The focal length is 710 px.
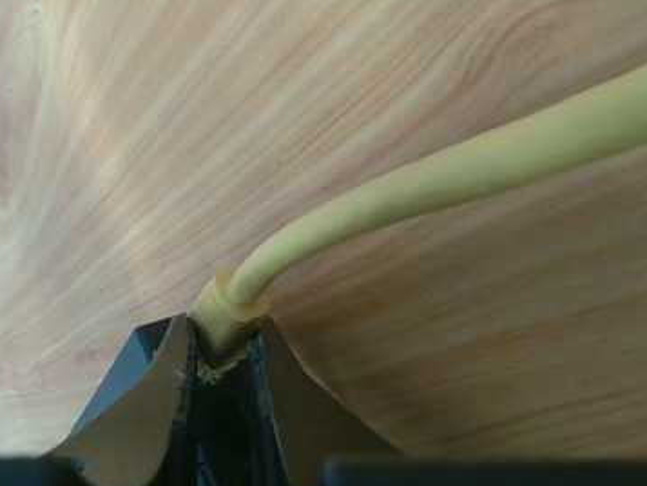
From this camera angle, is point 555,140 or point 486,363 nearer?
point 555,140

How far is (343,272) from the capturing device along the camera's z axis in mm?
133

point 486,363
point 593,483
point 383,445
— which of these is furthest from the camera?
point 486,363

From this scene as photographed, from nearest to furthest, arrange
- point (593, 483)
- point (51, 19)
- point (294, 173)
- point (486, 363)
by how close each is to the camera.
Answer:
point (593, 483), point (486, 363), point (294, 173), point (51, 19)

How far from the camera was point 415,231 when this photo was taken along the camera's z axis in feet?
0.382

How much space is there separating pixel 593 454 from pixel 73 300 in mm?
205

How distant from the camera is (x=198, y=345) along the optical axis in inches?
4.76

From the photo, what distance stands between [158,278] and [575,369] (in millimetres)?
125

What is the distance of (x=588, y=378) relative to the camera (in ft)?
0.324

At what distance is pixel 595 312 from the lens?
96mm

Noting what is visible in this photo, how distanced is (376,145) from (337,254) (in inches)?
0.94

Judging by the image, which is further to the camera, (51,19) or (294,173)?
(51,19)

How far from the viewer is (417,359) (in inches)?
4.83

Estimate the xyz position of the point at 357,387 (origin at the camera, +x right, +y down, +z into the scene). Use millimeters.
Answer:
(6, 28, 137)

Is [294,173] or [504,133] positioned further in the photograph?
[294,173]

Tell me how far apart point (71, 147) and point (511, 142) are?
0.175 meters

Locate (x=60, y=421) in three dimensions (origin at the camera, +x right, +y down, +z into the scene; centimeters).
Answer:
(-12.0, 8.2, 30.8)

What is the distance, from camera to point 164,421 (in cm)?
8.7

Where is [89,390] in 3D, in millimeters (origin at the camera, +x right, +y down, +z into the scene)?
(-91, 58, 265)

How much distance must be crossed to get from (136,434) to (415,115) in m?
0.063

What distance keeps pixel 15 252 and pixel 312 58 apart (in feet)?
0.754

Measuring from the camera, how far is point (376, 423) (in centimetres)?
13.5

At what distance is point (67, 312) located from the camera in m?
0.267
